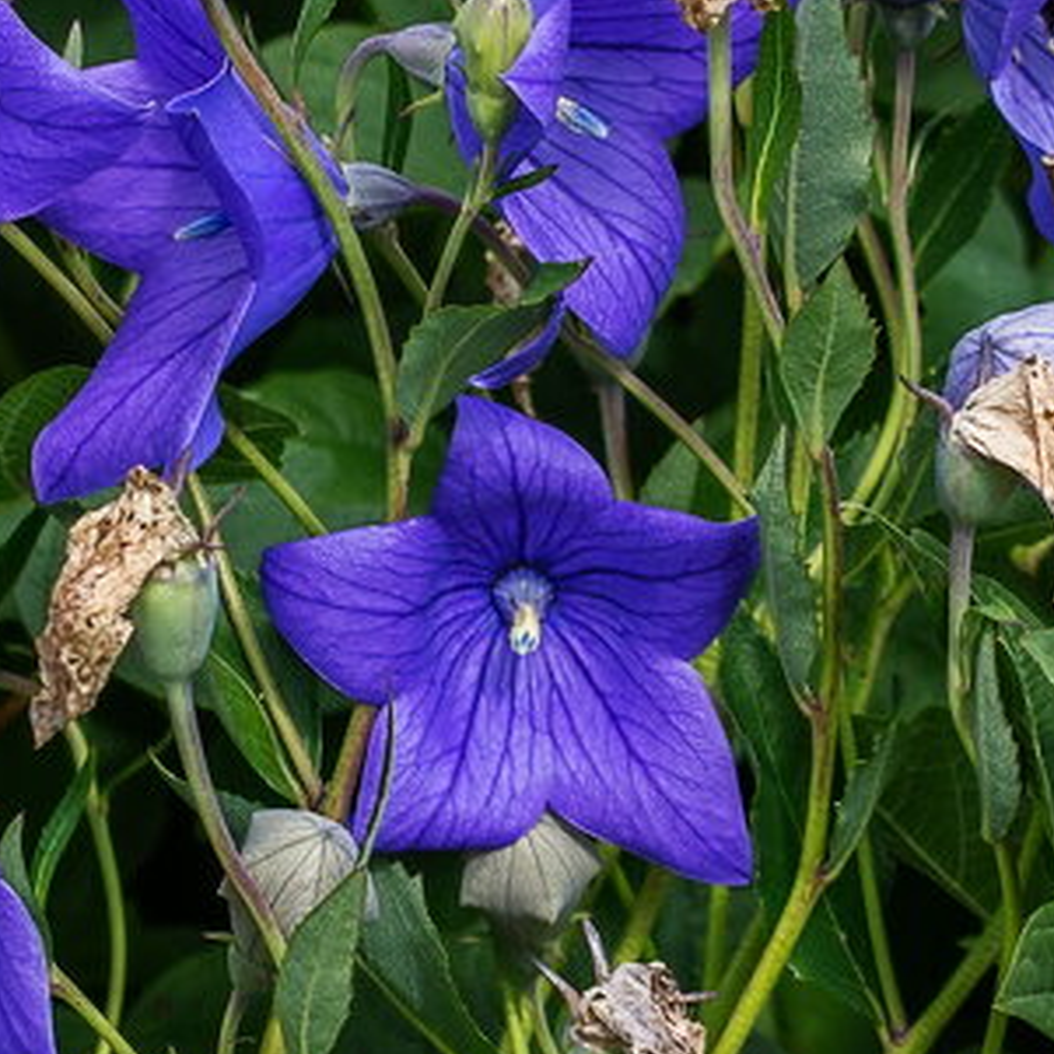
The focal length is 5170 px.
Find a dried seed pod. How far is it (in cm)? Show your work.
Pixel: (103, 597)
Endpoints: (36, 744), (159, 477)
Size in pixels = sqrt((159 - 36)^2 + (744 - 477)^2) = 294 px
True size: about 2.8 cm
Distance from the camera = focal length * true size / size in pixels = 5170 * 2.8 / 294 = 49.2 cm
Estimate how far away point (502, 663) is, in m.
0.543
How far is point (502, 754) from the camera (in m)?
0.539
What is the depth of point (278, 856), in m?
0.523
